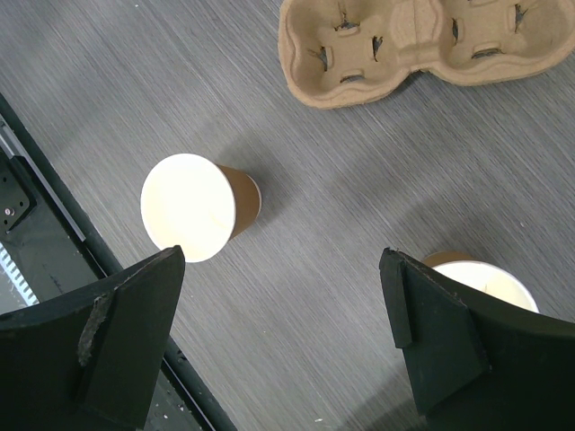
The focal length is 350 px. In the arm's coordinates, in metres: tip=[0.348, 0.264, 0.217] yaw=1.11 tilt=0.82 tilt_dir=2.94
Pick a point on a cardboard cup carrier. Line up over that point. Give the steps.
Cardboard cup carrier: at (348, 51)
Spot straight below the gripper: (342, 217)
Gap right in the picture: about 0.004 m
Gap up in the picture: about 0.151 m
Picture right, in the arm's axes = (cos(yaw), sin(yaw)) = (cos(1.11), sin(1.11)) = (0.445, 0.896)
Picture up, in the arm's axes = (-sin(yaw), cos(yaw)) = (-0.896, 0.445)
Move = gap right * picture right + gap up * picture up = 0.004 * (0.445, 0.896) + 0.151 * (-0.896, 0.445) = (-0.134, 0.071) m
Goal = tip + move = (0.348, 0.264) + (-0.134, 0.071) = (0.214, 0.335) m
Distance to move = sqrt((-0.134)^2 + 0.071^2) = 0.152 m
Lined up to begin with (within 0.02 m)? 0.152 >= 0.02, so no
